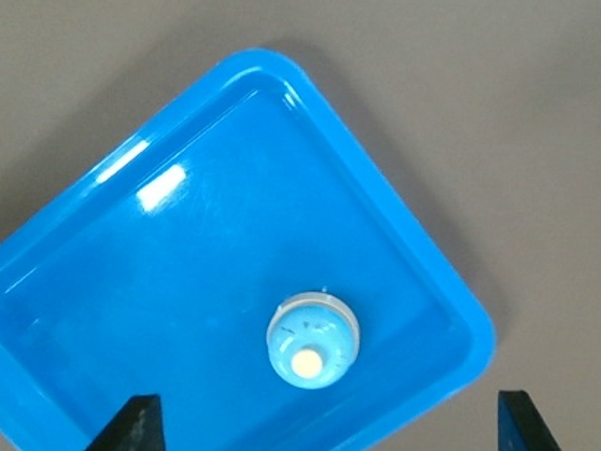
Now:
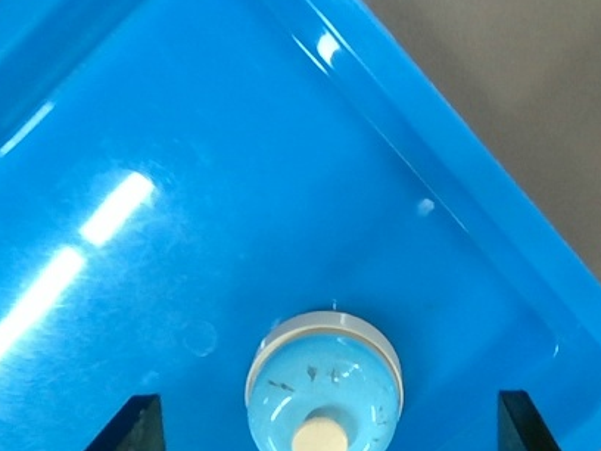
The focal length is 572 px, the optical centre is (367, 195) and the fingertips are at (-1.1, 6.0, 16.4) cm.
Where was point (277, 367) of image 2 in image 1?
[286, 321]
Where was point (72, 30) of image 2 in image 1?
[191, 129]
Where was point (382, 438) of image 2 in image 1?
[342, 365]
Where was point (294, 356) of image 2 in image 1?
[296, 315]
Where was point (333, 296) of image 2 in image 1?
[324, 284]
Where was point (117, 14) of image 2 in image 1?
[214, 119]
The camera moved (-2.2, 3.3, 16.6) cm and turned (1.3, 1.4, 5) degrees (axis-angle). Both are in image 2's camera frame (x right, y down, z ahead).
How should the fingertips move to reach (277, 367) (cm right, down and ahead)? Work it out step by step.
In image 1: (286, 321)
Lens distortion: small
Corrected for the turn = (286, 321) rotated by (-1.3, -1.4, -5) degrees = (283, 342)
Parallax in y = 342 - 367 = -25 px
Pixels from centre = 342 - 195 = 147 px
Depth = (focal length * move down - pixels from centre * move ahead) / parallax = (572 * 3.3 - 147 * 16.6) / (-25) = (1887.6 - 2440.2) / (-25) = -552.6 / (-25) = 22.1 cm
Right of the camera = (x - centre x) * depth / focal length = (277 - 367) * 22.1 / 572 = -3.5 cm
Down from the camera = (y - centre y) * depth / focal length = (367 - 195) * 22.1 / 572 = 6.6 cm
From the fingertips = (right, down, depth) - fingertips = (-3.5, 6.6, 22.1) - (-1.1, 6.0, 16.4) = (-2.4, 0.6, 5.7) cm
Would closing now pinch that exact spot? no
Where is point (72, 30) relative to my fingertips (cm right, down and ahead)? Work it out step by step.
In image 1: (191, 129)
Lens distortion: small
Corrected for the turn = (191, 129) rotated by (-1.3, -1.4, -5) degrees = (171, 158)
Parallax in y = 158 - 30 = 128 px
Pixels from centre = 158 - 195 = -37 px
Depth = (focal length * move down - pixels from centre * move ahead) / parallax = (572 * 3.3 - (-37) * 16.6) / 128 = (1887.6 - (-614.2)) / 128 = 2501.8 / 128 = 19.5 cm
Right of the camera = (x - centre x) * depth / focal length = (72 - 367) * 19.5 / 572 = -10.1 cm
Down from the camera = (y - centre y) * depth / focal length = (30 - 195) * 19.5 / 572 = -5.6 cm
From the fingertips = (right, down, depth) - fingertips = (-10.1, -5.6, 19.5) - (-1.1, 6.0, 16.4) = (-9.0, -11.6, 3.1) cm
Would closing now pinch that exact spot? no
